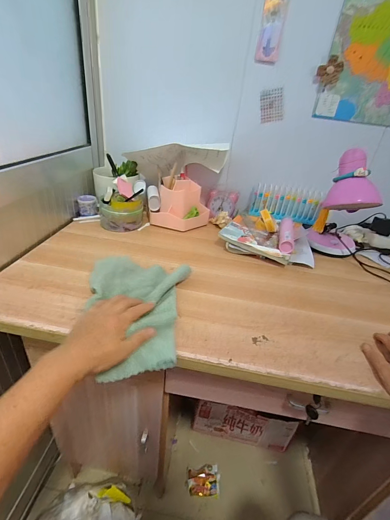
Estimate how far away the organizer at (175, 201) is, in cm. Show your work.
Edge pixels: (149, 212), (209, 212)
Physical size ≈ 17.2 cm
Size in the image = 209 - 149 = 60 px
Focal length ≈ 270 px
Depth = focal length * physical size / size in the image = 270 * 17.2 / 60 = 77.4 cm
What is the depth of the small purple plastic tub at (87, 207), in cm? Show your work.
Edge pixels: (87, 194), (87, 217)
Physical size ≈ 6.6 cm
Size in the image = 217 - 194 = 23 px
Depth = focal length * physical size / size in the image = 270 * 6.6 / 23 = 77.5 cm
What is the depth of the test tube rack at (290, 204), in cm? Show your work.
Edge pixels: (249, 198), (320, 209)
Physical size ≈ 21.6 cm
Size in the image = sqrt((320 - 249)^2 + (209 - 198)^2) = 72 px
Depth = focal length * physical size / size in the image = 270 * 21.6 / 72 = 81.0 cm
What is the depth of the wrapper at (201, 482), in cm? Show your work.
Edge pixels: (186, 480), (219, 480)
Physical size ≈ 10.5 cm
Size in the image = 219 - 186 = 33 px
Depth = focal length * physical size / size in the image = 270 * 10.5 / 33 = 85.9 cm
